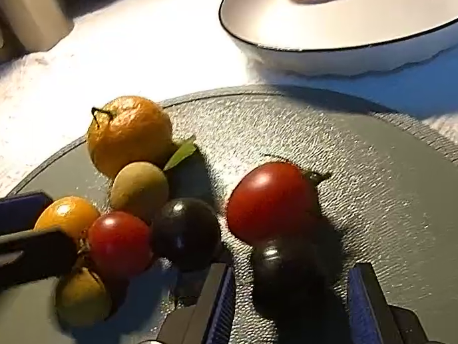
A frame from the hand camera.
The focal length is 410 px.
A grasp on the dark round fruit at <186, 231> requires a jaw opening of about 2.6 cm.
Looking through the camera, the white plate at <367, 24> is about 23.9 cm away.
